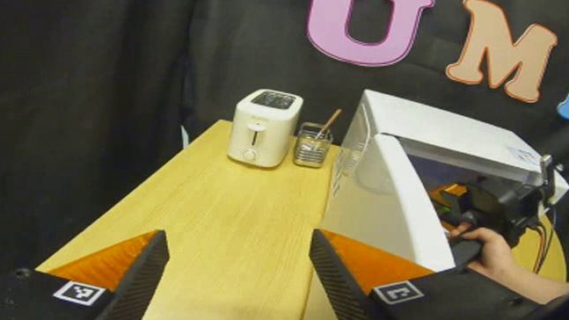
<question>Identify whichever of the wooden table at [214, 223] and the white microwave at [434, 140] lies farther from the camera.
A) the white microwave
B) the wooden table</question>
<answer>B</answer>
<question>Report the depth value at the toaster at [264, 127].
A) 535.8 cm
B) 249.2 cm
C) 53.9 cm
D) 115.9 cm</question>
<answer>C</answer>
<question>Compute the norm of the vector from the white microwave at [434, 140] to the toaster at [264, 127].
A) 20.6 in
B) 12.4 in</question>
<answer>B</answer>
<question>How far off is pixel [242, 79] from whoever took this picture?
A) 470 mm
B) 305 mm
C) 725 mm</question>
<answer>C</answer>
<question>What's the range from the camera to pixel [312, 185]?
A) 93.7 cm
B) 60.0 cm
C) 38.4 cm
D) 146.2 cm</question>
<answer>B</answer>
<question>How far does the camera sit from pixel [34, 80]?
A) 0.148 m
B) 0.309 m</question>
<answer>B</answer>
